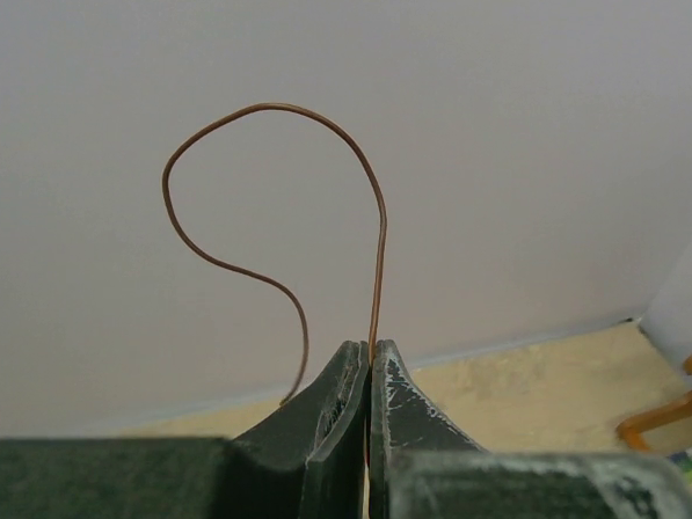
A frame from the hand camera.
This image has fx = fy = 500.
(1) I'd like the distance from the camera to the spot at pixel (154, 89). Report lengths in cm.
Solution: 43.0
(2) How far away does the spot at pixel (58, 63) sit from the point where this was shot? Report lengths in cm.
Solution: 40.4
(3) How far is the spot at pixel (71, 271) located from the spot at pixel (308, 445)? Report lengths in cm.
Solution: 52.8
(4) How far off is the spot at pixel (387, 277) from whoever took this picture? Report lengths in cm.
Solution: 63.5
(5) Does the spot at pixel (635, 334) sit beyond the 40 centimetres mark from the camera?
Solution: yes
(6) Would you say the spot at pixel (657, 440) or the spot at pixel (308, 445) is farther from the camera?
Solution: spot at pixel (657, 440)
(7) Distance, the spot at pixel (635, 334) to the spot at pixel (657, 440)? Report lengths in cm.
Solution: 20.6
